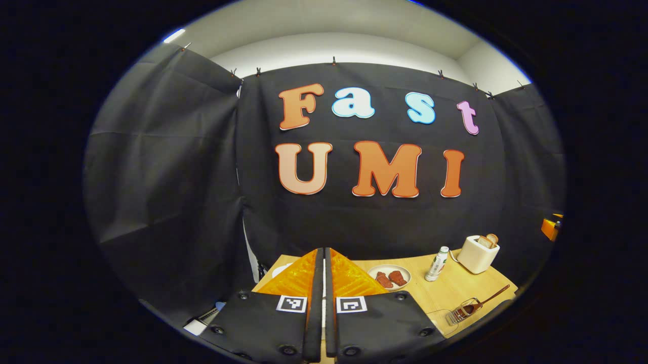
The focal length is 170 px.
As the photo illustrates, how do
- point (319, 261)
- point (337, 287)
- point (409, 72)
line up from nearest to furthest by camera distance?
1. point (337, 287)
2. point (319, 261)
3. point (409, 72)

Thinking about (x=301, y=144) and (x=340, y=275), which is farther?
(x=301, y=144)

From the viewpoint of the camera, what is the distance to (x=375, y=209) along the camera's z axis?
2.663 ft

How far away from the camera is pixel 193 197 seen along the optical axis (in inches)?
23.10

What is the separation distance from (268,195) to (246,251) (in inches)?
18.76

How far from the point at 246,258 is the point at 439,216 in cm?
125.4

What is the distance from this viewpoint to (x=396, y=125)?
2.527ft

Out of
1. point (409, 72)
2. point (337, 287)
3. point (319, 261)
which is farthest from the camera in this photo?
point (409, 72)

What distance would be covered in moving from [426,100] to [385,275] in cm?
110.9

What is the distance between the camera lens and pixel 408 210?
2.540 feet

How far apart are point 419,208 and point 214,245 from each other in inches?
44.87

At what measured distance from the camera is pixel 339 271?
104mm

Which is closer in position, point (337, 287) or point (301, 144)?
point (337, 287)

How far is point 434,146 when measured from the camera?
73.1 centimetres

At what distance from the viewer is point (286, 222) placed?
0.935 metres

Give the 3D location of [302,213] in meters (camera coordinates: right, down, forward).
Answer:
(-0.124, 0.192, 0.898)

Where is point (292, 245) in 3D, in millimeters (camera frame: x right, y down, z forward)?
(-204, 448, 935)

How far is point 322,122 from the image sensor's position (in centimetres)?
84.1

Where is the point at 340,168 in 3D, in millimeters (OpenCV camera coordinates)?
(84, -88, 837)

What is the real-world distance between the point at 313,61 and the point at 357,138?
2.503ft

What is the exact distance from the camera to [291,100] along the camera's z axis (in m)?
0.861

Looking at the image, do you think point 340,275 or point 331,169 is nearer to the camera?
point 340,275

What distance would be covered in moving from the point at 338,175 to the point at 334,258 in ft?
2.389
